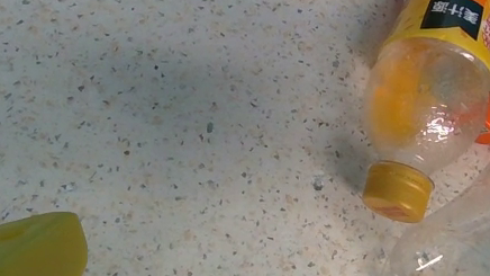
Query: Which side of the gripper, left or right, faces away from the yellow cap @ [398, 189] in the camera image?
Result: left
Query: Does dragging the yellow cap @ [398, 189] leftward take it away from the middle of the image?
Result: no
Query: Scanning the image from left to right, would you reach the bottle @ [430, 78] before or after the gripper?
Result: after
